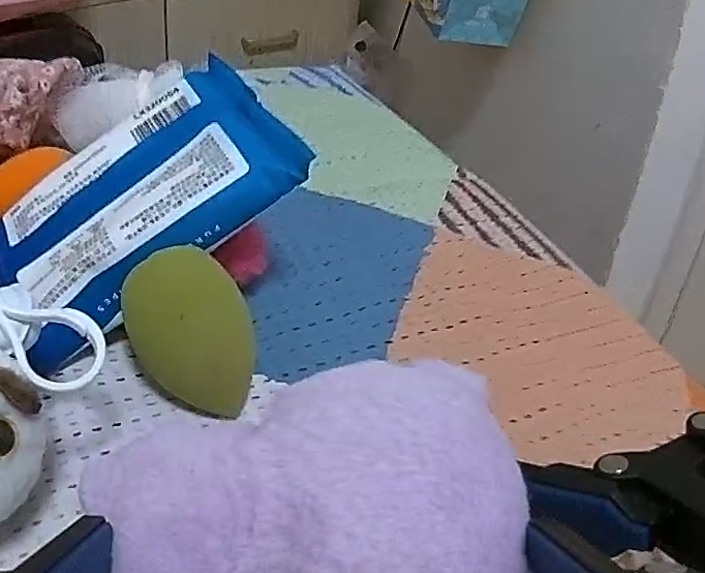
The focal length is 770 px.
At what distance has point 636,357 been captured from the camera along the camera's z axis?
291 mm

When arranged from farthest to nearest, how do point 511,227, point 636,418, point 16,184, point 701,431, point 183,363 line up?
point 511,227 → point 16,184 → point 636,418 → point 183,363 → point 701,431

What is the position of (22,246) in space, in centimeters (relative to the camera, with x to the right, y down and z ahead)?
(-12.1, -1.6, 26.7)

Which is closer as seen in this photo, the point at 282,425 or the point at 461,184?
the point at 282,425

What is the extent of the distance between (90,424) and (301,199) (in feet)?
0.510

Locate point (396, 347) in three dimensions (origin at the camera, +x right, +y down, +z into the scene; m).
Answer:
(0.016, 0.022, 0.278)

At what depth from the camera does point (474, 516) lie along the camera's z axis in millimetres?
136

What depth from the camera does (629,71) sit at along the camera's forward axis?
2.578ft

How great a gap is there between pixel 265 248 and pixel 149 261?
63 mm

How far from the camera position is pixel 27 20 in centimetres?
87.3

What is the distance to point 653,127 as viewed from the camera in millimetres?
776

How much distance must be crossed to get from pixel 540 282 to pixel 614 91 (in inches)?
22.81

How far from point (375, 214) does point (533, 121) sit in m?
0.676

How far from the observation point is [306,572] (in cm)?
13.0

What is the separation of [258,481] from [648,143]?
2.491 feet

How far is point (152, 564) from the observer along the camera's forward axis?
133mm

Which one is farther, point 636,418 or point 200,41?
point 200,41

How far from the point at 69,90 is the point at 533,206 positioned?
2.533ft

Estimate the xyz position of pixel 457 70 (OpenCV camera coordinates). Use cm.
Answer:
(15.3, -31.3, 108.3)

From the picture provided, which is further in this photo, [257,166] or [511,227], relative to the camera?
[511,227]

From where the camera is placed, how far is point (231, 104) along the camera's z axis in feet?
0.882

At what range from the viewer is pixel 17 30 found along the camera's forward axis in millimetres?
868

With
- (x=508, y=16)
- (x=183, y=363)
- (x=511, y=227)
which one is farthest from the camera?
(x=508, y=16)
